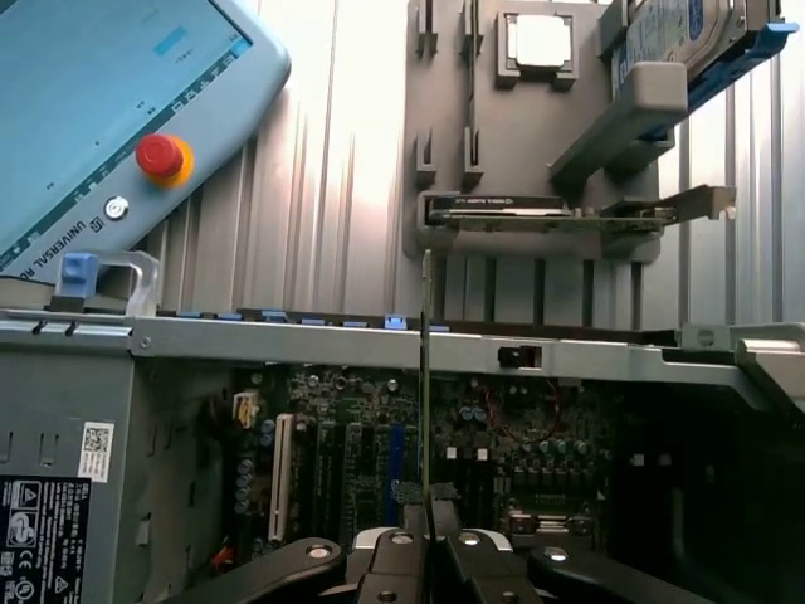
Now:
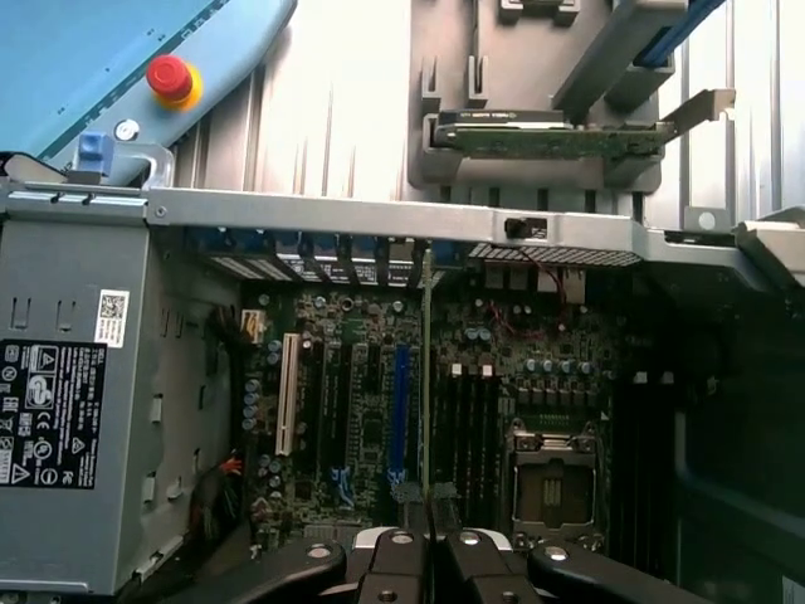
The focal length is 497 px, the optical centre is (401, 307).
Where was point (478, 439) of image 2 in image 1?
[473, 520]
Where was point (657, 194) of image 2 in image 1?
[656, 262]
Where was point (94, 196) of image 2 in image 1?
[77, 325]
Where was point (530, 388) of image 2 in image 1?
[525, 468]
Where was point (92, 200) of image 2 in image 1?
[75, 330]
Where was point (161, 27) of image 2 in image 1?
[151, 99]
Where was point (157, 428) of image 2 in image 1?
[145, 549]
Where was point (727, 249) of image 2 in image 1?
[726, 367]
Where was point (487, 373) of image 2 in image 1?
[482, 457]
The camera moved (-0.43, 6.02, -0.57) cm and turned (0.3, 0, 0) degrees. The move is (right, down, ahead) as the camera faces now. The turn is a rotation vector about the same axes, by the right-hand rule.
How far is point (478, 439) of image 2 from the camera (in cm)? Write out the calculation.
In image 1: (473, 520)
Lens distortion: small
With the camera's turn undone = (473, 520) rotated by (-0.3, 0, 0) degrees = (473, 523)
Parallax in y = 523 - 439 = 84 px
Pixels from centre = 523 - 307 = 216 px
Depth = (focal length * move down - pixels from centre * move ahead) / parallax = (497 * 6.02 - 216 * (-0.57)) / 84 = (2991.94 - (-123.12)) / 84 = 3115.06 / 84 = 37.1 cm
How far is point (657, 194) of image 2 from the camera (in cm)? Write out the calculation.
In image 1: (656, 262)
Lens distortion: small
With the camera's turn undone = (656, 262) rotated by (-0.3, 0, 0) degrees = (656, 265)
Parallax in y = 265 - 194 = 71 px
Pixels from centre = 265 - 307 = -42 px
Depth = (focal length * move down - pixels from centre * move ahead) / parallax = (497 * 6.02 - (-42) * (-0.57)) / 71 = (2991.94 - 23.94) / 71 = 2968 / 71 = 41.8 cm
